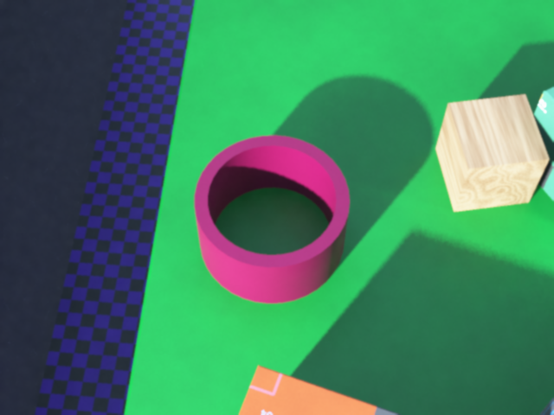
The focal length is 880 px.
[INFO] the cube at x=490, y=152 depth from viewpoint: 54 centimetres
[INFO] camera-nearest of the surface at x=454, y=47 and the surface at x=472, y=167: the surface at x=472, y=167
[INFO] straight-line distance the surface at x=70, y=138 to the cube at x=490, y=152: 111 centimetres
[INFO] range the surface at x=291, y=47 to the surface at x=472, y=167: 18 centimetres
